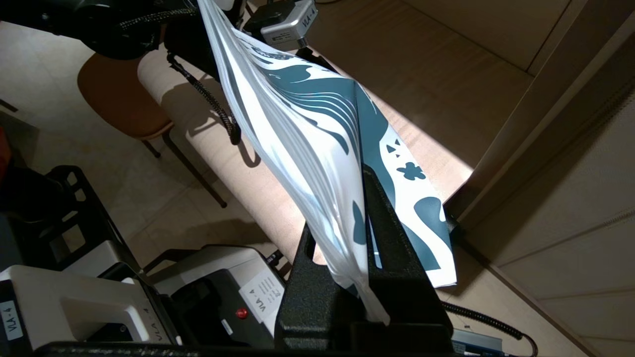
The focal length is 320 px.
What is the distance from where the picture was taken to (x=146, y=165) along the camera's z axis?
1375 millimetres

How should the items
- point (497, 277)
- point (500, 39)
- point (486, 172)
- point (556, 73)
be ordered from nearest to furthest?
point (556, 73)
point (486, 172)
point (500, 39)
point (497, 277)

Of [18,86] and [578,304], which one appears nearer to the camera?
[578,304]

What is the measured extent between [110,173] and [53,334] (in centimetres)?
126.7

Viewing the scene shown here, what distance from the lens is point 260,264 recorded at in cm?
87.0

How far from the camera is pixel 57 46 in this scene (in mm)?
1797

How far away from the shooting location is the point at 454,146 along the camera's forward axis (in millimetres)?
368

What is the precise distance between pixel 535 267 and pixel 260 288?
2.300 ft

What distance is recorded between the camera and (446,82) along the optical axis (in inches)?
15.91

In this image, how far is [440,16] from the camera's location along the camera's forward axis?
438 millimetres

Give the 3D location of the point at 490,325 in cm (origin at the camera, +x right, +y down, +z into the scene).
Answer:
(51.1, 43.9, 96.0)

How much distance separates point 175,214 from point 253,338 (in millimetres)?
671

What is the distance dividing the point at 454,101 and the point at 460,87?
24 mm

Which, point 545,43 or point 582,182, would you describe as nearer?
point 545,43

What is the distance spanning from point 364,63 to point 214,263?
0.699m

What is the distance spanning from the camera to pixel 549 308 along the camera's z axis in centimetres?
89.1

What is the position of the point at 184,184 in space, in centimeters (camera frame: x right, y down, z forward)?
(-56.6, 1.8, 130.9)

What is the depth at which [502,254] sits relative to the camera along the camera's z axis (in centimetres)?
88.8

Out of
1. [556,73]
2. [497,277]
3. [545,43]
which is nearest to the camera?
[556,73]

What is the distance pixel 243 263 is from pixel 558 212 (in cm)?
73.5

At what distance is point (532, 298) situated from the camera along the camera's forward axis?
36.90 inches

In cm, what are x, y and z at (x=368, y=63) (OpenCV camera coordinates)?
(6.3, -15.8, 43.3)
